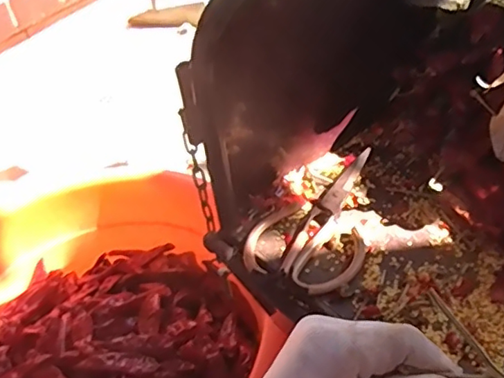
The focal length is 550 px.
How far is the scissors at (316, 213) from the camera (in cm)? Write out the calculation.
Edges: (244, 243), (366, 160)
Physical size across the view ≈ 14.5 cm
Size in the image = √((366 − 244)² + (243 − 160)²) = 148 px
Distance from the camera = focal length × physical size ÷ size in the image = 550 × 14.5 ÷ 148 = 53.9 cm
